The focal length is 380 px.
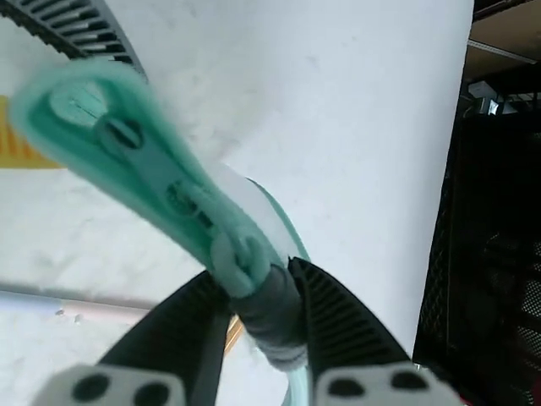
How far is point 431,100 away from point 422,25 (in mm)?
80

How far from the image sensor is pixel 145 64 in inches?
10.80

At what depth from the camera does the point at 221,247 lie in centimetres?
10.8

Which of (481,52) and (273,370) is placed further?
(481,52)

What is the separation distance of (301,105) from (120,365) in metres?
0.30

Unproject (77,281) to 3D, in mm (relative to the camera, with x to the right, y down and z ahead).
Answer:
(-146, 56, 278)

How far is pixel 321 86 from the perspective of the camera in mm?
356

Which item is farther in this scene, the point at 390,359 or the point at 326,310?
the point at 326,310

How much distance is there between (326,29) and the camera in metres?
0.35

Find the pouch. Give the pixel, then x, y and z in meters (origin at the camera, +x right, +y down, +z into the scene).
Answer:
(161,181), at (-0.029, -0.005, 0.093)

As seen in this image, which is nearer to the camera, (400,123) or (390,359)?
(390,359)

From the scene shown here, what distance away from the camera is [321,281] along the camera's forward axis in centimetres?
12.0

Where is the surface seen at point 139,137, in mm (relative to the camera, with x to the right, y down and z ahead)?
(-32, -15, 88)

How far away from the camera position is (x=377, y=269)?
1.441ft

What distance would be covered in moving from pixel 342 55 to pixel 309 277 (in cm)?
29.5

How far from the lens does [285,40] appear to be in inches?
12.92

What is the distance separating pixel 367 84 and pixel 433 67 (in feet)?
0.33

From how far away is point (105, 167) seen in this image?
87 millimetres
